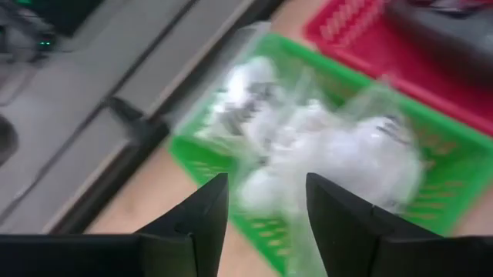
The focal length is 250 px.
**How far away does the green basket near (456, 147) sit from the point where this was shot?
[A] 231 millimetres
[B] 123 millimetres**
[B]

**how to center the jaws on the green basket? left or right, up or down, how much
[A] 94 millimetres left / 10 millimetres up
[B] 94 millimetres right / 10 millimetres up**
[B]

